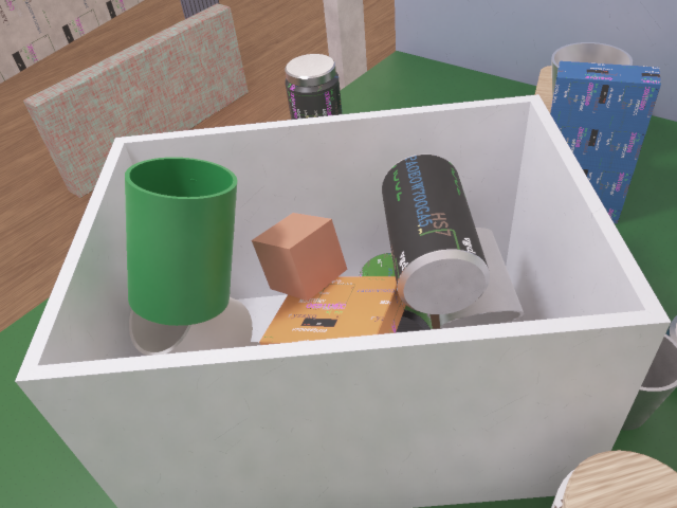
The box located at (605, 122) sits 24.9in from the camera.
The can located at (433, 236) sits 16.3in from the camera.
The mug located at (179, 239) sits 15.6in from the camera.
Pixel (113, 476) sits 17.1in from the camera.
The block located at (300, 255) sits 17.5in from the camera.
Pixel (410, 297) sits 16.8in from the camera.
